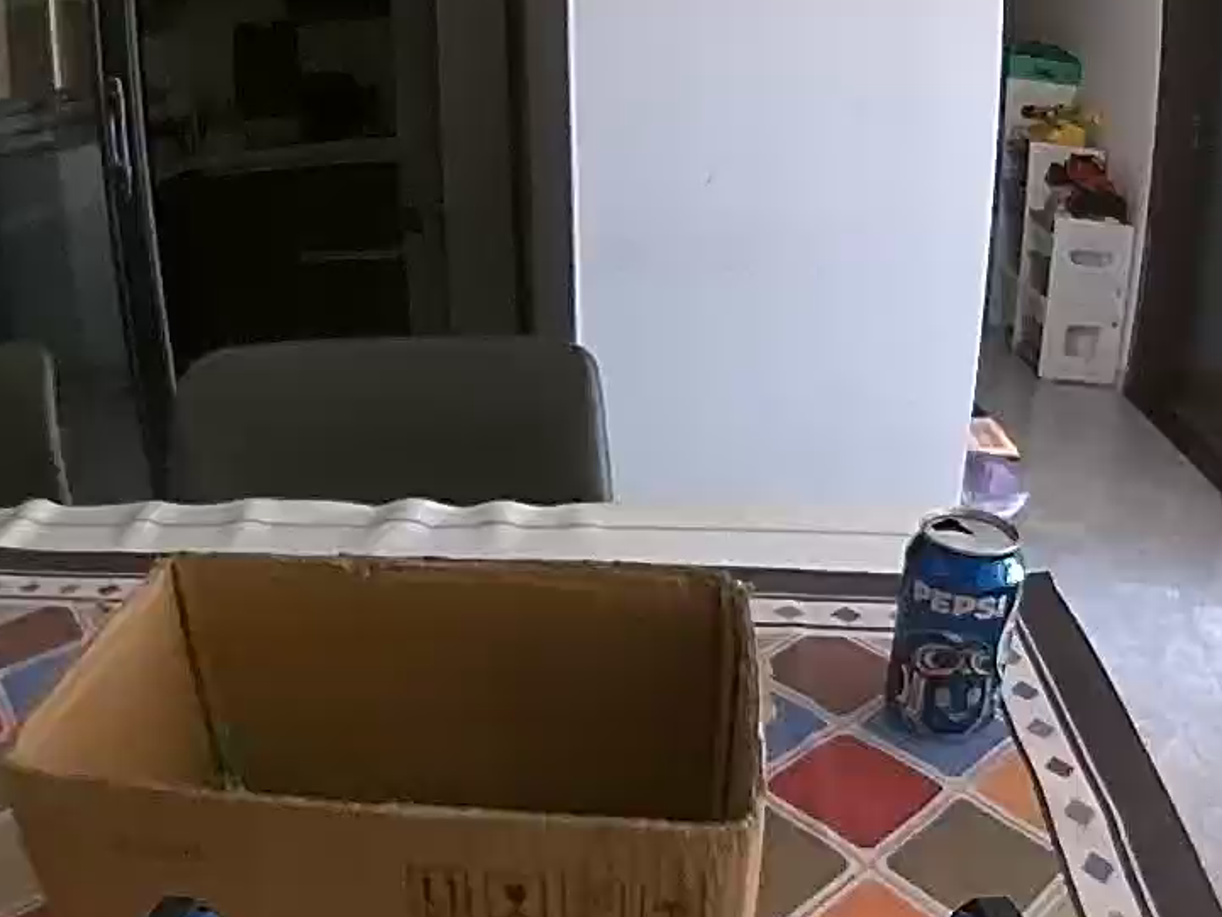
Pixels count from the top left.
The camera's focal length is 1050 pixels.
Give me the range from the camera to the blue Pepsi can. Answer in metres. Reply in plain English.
Depth: 0.478 metres.
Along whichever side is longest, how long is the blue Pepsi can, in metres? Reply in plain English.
Approximately 0.117 metres.
